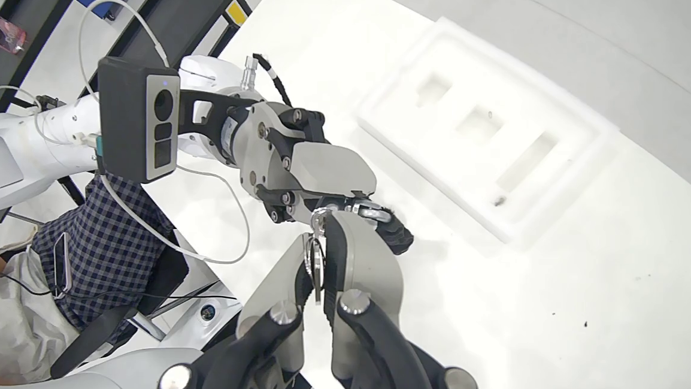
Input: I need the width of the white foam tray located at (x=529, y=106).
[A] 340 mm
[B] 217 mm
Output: [B]
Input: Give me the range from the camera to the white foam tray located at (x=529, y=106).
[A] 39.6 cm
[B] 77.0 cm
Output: [A]
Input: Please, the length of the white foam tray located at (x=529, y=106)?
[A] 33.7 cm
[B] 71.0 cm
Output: [A]
